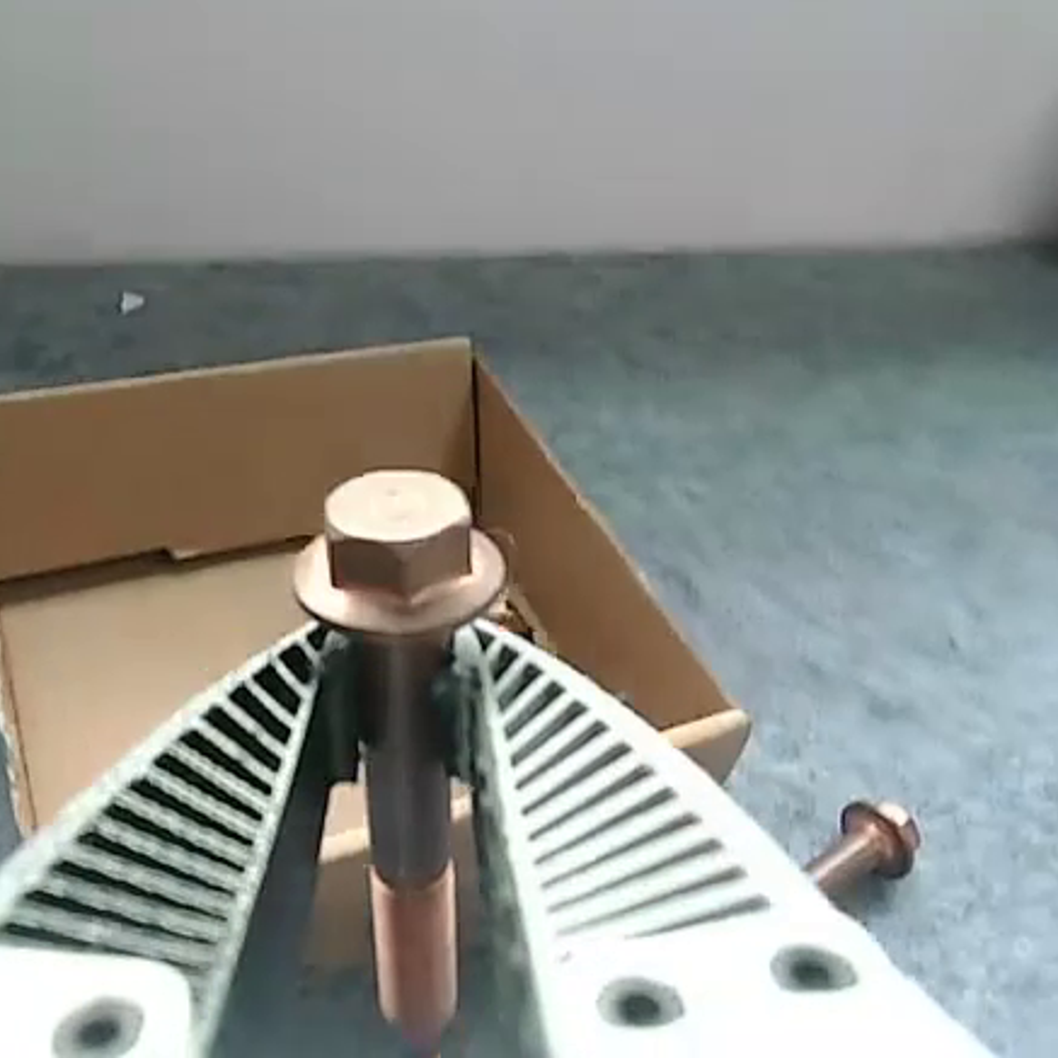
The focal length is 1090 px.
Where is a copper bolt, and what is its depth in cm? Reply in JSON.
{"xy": [880, 834], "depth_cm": 27.5}
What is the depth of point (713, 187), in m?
0.519
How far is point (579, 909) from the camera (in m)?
0.081
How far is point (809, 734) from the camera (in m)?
0.313
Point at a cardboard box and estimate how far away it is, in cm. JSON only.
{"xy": [136, 514], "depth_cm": 31.2}
